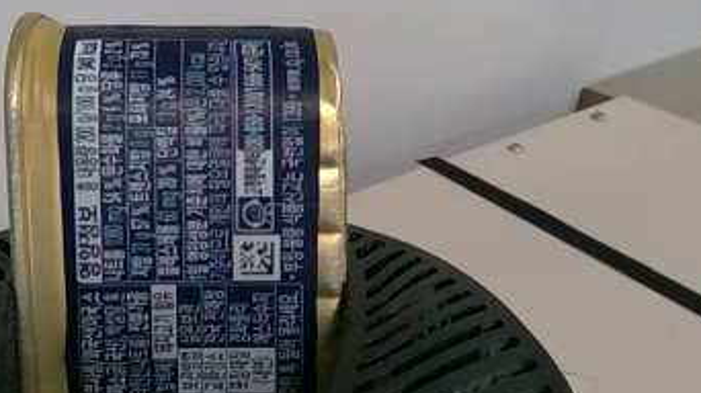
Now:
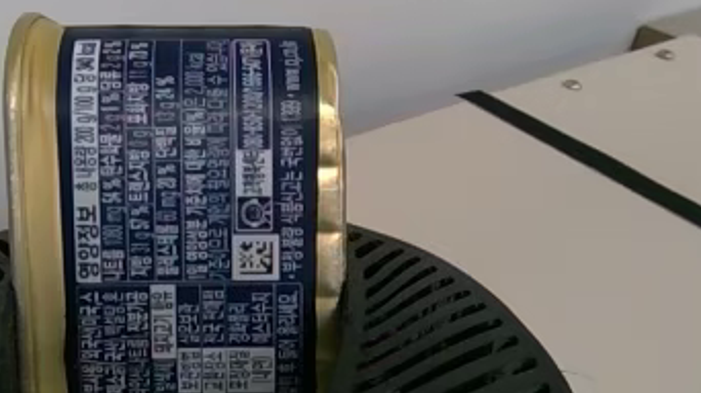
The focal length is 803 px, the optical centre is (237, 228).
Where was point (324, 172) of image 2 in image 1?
moved
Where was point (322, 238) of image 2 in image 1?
moved
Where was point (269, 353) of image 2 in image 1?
moved
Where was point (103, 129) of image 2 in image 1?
moved
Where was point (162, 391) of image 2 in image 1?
moved
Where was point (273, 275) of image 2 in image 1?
moved
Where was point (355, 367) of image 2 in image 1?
on the gripper
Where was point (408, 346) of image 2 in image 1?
on the gripper
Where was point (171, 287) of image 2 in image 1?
moved
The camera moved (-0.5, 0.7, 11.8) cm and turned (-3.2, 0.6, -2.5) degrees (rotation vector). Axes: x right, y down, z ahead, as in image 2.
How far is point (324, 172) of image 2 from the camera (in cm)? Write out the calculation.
Same point in image 1: it moved, so can't triangulate
Depth ≈ 11.2 cm
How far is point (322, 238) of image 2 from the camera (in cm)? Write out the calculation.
Same point in image 1: it moved, so can't triangulate
Depth ≈ 11.2 cm
